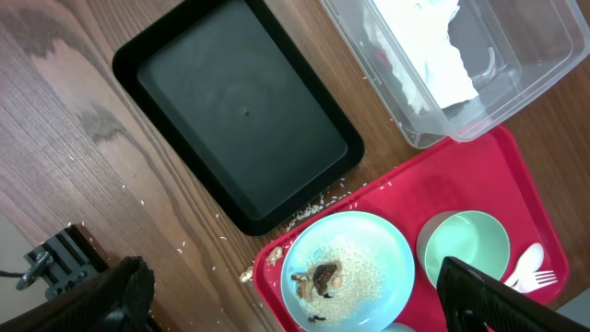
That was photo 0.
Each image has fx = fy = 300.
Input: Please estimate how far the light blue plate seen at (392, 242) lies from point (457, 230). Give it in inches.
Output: I'd say 4.0 in.
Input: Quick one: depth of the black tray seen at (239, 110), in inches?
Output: It's 15.6 in away.
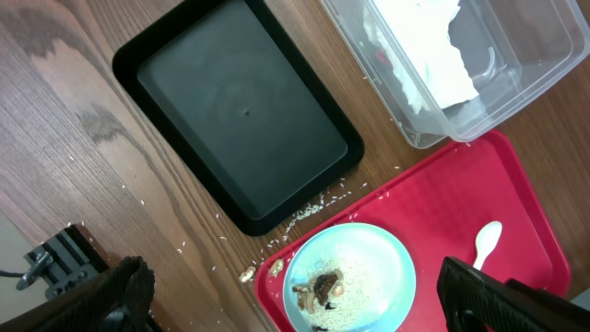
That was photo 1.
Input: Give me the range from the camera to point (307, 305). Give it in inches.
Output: Close to 16.4 in.
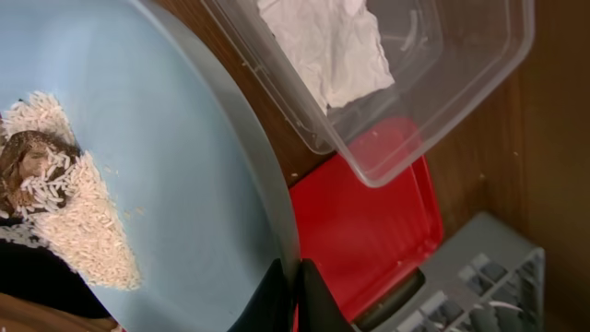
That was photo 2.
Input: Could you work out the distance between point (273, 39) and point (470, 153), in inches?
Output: About 14.7 in, straight-line.
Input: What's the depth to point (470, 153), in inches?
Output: It's roughly 17.8 in from the lens.
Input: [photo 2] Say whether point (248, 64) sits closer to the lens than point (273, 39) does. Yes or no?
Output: No.
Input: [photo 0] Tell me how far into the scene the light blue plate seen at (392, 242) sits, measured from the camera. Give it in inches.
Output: About 16.6 in.
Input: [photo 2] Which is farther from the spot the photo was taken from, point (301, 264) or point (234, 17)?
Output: Point (234, 17) is the more distant one.
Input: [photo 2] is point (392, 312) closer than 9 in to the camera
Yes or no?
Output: No.
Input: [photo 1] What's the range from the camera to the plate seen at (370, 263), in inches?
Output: Roughly 16.7 in from the viewpoint.
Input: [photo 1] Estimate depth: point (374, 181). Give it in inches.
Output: It's roughly 16.4 in from the lens.
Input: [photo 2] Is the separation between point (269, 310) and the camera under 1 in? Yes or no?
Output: No.
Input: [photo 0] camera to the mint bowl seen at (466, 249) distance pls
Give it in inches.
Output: Its depth is about 17.3 in.
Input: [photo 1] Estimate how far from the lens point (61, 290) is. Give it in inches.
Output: Roughly 14.9 in from the viewpoint.
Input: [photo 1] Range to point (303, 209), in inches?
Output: I'd estimate 16.2 in.
